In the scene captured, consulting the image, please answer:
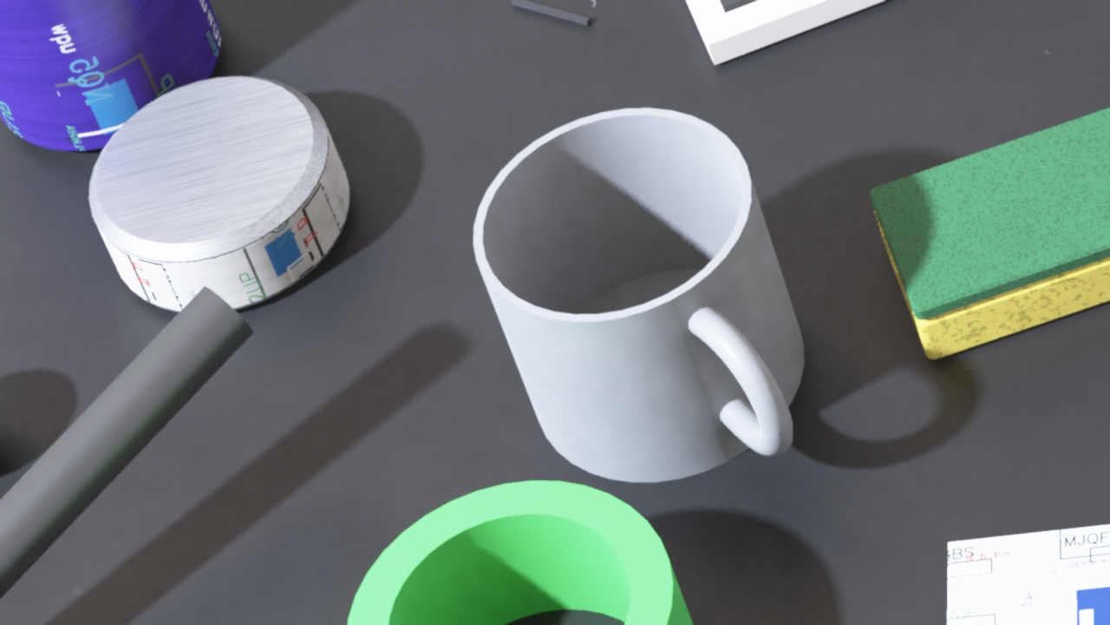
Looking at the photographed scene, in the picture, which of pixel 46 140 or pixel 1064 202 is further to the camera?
pixel 46 140

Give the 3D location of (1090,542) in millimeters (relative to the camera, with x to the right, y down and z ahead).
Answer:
(160, 68, 1488)

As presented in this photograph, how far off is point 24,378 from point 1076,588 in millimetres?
404

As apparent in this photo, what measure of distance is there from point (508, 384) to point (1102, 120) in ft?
0.696

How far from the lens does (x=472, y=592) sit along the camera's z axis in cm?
155.4

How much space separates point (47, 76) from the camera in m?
1.726

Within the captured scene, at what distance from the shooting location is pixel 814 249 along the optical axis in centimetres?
164.3

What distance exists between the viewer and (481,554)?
1.544m

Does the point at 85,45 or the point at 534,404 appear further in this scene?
the point at 85,45

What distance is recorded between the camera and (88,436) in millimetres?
1579

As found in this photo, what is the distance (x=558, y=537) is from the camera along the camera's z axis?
1.538 m

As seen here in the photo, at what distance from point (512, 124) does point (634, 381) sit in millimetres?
186

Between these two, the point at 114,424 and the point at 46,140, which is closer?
the point at 114,424

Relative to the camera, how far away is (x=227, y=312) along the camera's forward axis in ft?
5.210

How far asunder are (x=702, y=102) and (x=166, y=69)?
19.1 cm

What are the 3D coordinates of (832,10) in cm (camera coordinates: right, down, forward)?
(9.5, -10.3, 170.6)

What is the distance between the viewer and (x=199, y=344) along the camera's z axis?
158.6cm

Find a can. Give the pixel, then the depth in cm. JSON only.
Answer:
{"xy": [219, 193], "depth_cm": 167.9}
